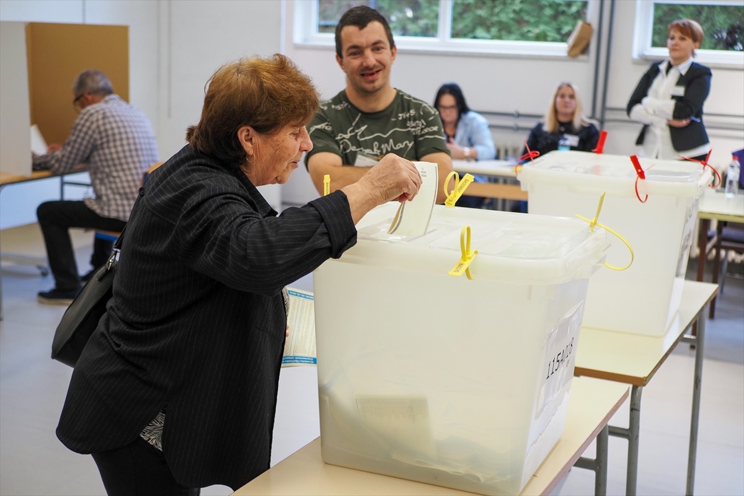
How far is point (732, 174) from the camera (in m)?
4.316
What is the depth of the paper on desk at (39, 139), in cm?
475.0
